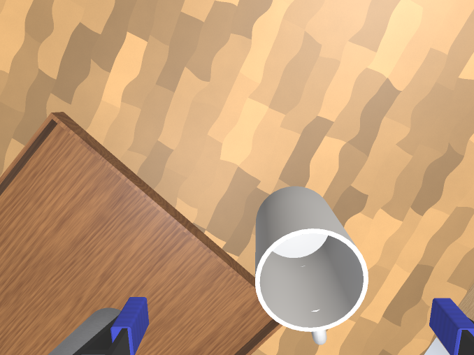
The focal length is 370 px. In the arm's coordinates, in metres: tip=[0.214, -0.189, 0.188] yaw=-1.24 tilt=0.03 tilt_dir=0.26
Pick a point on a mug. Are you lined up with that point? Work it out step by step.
Mug: at (306, 264)
Going straight down, the gripper lands at: (268, 177)
Gap right in the image ~ 0.033 m
Gap up in the image ~ -0.074 m
Image right, in the arm's axes = (cos(yaw), sin(yaw)) = (cos(-1.24), sin(-1.24)) = (0.325, -0.946)
Image up, in the arm's axes = (-sin(yaw), cos(yaw)) = (0.946, 0.325)
Move = gap right * image right + gap up * image up = 0.033 * (0.325, -0.946) + (-0.074) * (0.946, 0.325) = (-0.059, -0.055) m
Target = tip + move = (0.214, -0.189) + (-0.059, -0.055) = (0.155, -0.244) m
Length of the move = sqrt((-0.059)**2 + (-0.055)**2) = 0.081 m
Lined up (within 0.02 m)? 0.081 >= 0.02, so no
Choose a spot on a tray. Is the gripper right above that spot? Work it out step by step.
Tray: at (110, 258)
Going straight down, the gripper lands at: (268, 177)
Gap right in the image ~ -0.149 m
Gap up in the image ~ -0.076 m
Image right, in the arm's axes = (cos(yaw), sin(yaw)) = (cos(-1.24), sin(-1.24)) = (0.325, -0.946)
Image up, in the arm's axes = (-sin(yaw), cos(yaw)) = (0.946, 0.325)
Move = gap right * image right + gap up * image up = -0.149 * (0.325, -0.946) + (-0.076) * (0.946, 0.325) = (-0.120, 0.116) m
Target = tip + move = (0.214, -0.189) + (-0.120, 0.116) = (0.094, -0.073) m
Length of the move = sqrt((-0.120)**2 + 0.116**2) = 0.167 m
Lined up (within 0.02 m)? 0.167 >= 0.02, so no
